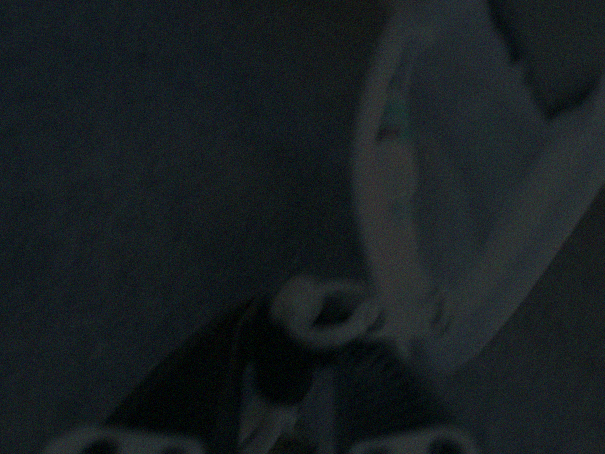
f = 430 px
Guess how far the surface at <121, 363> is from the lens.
I'd say 19.5 cm.
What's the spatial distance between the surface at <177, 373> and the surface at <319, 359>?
About 3.4 cm apart.
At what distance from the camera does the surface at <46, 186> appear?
Its depth is about 24.6 cm.
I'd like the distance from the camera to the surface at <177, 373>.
Approximately 8.7 cm.
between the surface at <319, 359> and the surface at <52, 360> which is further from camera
The surface at <52, 360>, I'd say.
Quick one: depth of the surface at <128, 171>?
Roughly 26.8 cm.
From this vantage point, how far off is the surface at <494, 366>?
It's about 24.4 cm away.
